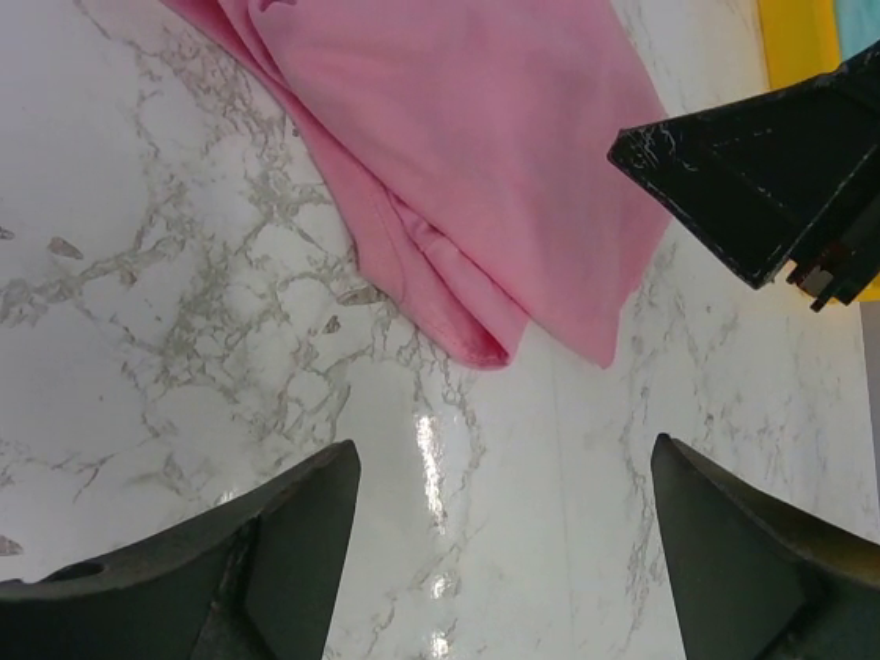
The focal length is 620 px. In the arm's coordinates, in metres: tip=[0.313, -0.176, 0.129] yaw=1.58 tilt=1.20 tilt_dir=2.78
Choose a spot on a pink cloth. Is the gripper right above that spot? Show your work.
Pink cloth: at (459, 121)
Going straight down, the gripper lands at: (296, 469)
Offset right in the picture ≈ 0.057 m
Offset up in the picture ≈ 0.159 m
Picture right, in the arm's axes = (cos(yaw), sin(yaw)) = (cos(1.58), sin(1.58)) = (-0.009, 1.000)
Picture up, in the arm's axes = (-sin(yaw), cos(yaw)) = (-1.000, -0.009)
Move = offset right · picture right + offset up · picture up = 0.057 · (-0.009, 1.000) + 0.159 · (-1.000, -0.009) = (-0.160, 0.056) m
Target = tip + move = (0.313, -0.176) + (-0.160, 0.056) = (0.153, -0.120) m
Distance to move = √((-0.160)² + 0.056²) = 0.170 m
Lined up (within 0.02 m)? 0.170 ≥ 0.02, so no
